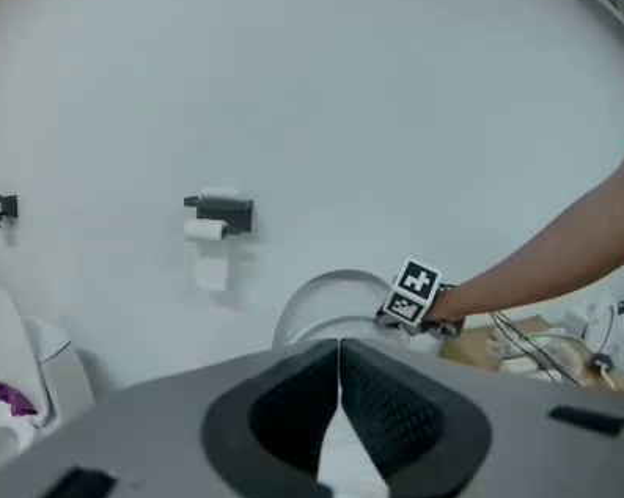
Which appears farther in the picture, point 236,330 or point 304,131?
point 236,330

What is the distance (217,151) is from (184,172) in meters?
0.117

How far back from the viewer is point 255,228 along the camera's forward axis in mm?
687

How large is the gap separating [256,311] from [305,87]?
27.43 inches

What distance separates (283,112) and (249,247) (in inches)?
15.85

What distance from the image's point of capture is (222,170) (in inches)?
25.13

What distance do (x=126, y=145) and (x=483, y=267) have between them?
50.16 inches

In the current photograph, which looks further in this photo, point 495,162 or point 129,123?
point 495,162

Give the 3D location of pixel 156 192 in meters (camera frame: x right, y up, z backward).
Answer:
(-0.474, 0.162, -0.647)

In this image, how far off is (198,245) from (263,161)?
0.305m

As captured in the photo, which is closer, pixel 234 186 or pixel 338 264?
pixel 234 186

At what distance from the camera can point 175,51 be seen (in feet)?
1.737

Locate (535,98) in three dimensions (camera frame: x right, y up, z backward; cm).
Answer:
(85.7, 57.1, -57.6)

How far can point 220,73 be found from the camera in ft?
1.834

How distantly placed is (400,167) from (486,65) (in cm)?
52.6

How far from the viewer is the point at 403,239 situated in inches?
27.81

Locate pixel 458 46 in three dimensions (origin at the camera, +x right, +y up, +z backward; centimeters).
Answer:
(47.8, 67.3, -53.7)

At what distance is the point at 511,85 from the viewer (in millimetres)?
568

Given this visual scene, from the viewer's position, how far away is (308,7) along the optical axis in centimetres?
50.5

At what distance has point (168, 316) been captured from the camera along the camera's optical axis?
75.9cm

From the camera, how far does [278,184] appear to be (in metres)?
0.654
